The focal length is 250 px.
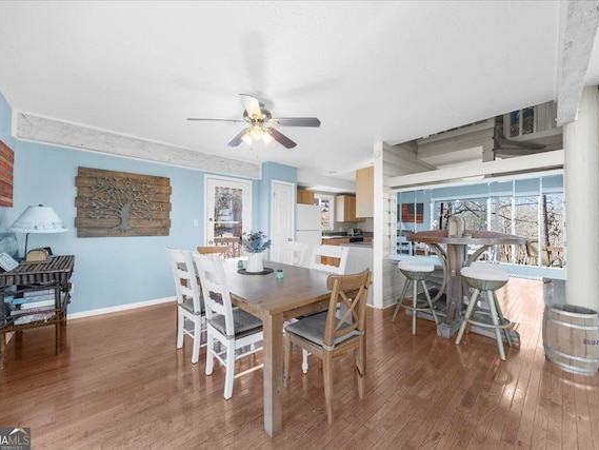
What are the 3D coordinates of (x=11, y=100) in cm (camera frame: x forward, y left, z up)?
(267, 304, 131)

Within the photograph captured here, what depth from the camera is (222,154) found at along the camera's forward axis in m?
4.58

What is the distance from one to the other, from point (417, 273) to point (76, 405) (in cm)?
326

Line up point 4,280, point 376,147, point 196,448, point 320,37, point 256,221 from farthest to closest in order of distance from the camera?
1. point 256,221
2. point 376,147
3. point 4,280
4. point 320,37
5. point 196,448

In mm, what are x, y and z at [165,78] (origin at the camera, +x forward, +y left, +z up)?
(2218, 1169, 1281)

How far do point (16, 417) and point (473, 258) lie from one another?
159 inches

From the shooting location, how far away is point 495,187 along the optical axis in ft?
10.2

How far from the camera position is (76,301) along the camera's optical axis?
11.0 ft

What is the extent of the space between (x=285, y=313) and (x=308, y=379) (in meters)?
0.86

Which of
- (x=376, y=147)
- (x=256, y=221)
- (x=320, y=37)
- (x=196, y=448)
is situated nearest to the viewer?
(x=196, y=448)

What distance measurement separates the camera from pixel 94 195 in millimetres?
3466

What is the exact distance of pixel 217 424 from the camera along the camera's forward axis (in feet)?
5.23

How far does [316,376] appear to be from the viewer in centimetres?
210

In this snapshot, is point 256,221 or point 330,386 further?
point 256,221

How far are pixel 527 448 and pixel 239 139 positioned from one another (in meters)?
3.17

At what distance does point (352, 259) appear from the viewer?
4.48m

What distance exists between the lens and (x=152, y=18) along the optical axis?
1.57 m

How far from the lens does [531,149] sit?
446cm

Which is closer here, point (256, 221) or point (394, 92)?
point (394, 92)

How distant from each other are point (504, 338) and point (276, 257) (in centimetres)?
368

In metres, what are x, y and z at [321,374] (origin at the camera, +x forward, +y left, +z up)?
(2.13, -0.19, -1.26)

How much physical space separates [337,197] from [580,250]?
5.57 metres
